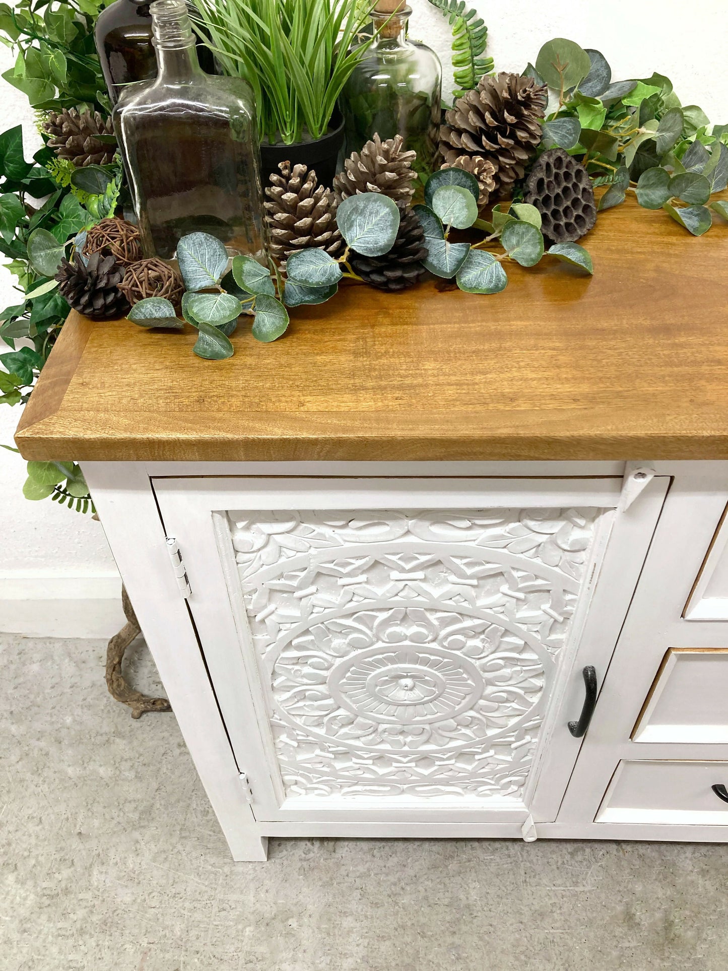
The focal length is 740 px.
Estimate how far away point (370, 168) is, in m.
0.60
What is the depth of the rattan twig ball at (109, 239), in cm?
61.9
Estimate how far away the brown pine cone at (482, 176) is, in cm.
65.9
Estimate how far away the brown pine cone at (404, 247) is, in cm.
62.7
